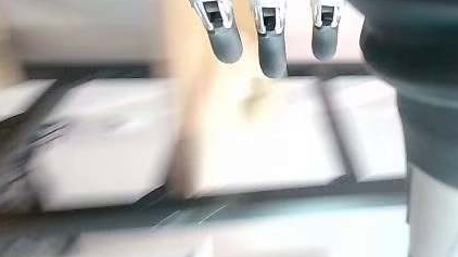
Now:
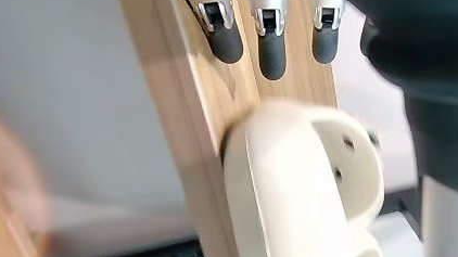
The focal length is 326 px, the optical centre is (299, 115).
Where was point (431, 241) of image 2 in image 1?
on the gripper
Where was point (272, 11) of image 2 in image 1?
on the gripper
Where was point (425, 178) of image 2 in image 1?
on the gripper
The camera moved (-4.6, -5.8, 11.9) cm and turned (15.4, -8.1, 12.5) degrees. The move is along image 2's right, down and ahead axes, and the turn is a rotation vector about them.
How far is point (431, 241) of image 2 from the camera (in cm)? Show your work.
In image 1: it moves with the camera, so can't triangulate
Depth by eye ~ 8.0 cm
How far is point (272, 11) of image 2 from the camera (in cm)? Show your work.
In image 1: it moves with the camera, so can't triangulate
Depth by eye ~ 12.1 cm
